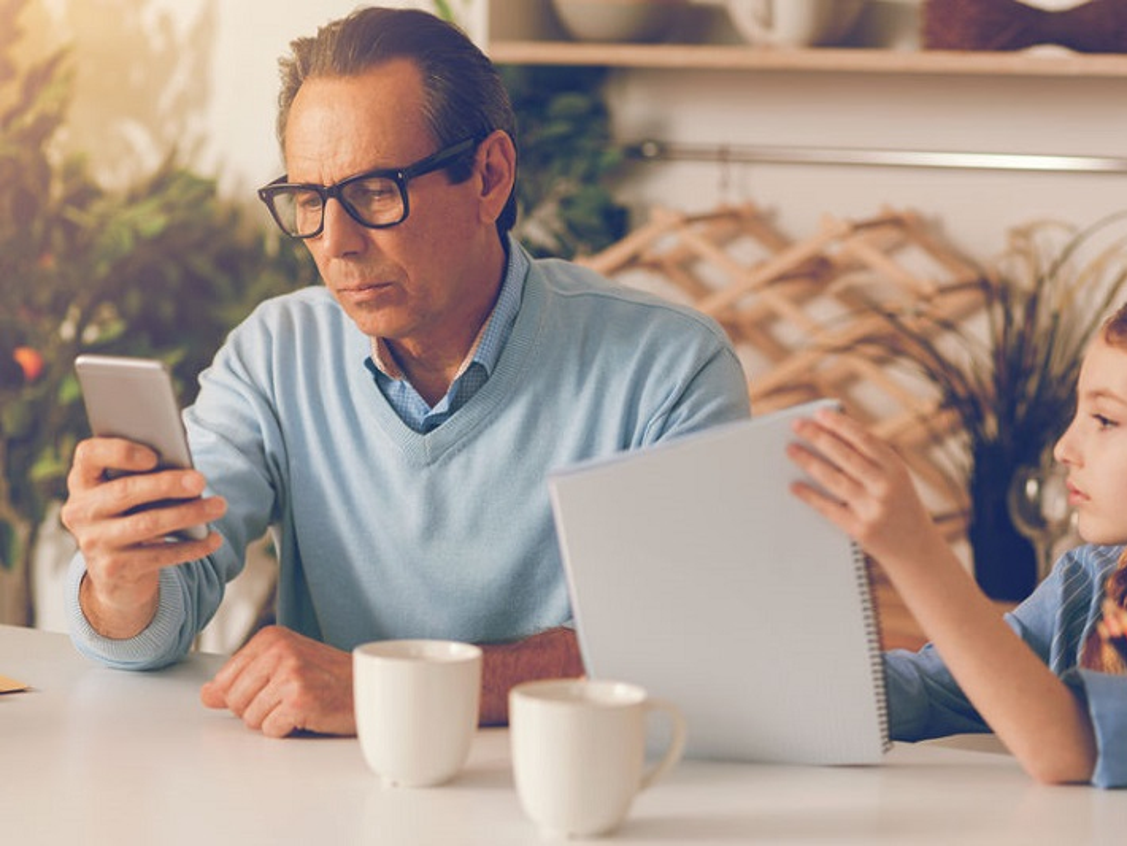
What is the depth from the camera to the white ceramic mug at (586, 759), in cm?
173.4
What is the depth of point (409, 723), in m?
1.829
